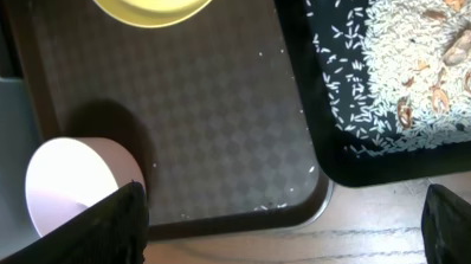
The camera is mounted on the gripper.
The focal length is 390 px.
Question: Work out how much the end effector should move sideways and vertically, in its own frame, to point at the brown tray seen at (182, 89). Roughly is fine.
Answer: left 0.09 metres; down 0.09 metres

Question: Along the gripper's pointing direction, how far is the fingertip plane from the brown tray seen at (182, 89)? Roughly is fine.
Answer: 0.24 metres

